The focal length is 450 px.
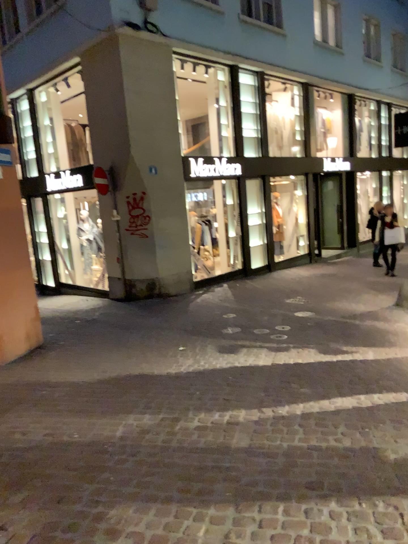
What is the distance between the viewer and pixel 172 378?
431 centimetres

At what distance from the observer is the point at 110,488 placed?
2539 millimetres

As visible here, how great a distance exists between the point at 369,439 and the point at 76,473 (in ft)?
6.02

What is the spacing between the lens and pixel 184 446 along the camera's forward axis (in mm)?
2971

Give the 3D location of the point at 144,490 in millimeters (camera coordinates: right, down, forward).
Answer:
(-326, 1251, 2500)

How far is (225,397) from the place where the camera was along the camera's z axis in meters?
3.77

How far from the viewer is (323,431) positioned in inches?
119

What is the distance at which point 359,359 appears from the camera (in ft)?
14.7

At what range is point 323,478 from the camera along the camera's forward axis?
249 cm

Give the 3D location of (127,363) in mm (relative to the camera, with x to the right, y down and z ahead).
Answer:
(-807, 1040, 4801)

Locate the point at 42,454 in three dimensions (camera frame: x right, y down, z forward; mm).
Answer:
(-1063, 1249, 2975)

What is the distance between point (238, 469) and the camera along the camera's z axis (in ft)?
8.69

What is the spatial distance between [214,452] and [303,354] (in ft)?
6.98

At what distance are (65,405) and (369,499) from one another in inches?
98.3

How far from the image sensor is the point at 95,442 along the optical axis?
3.11m
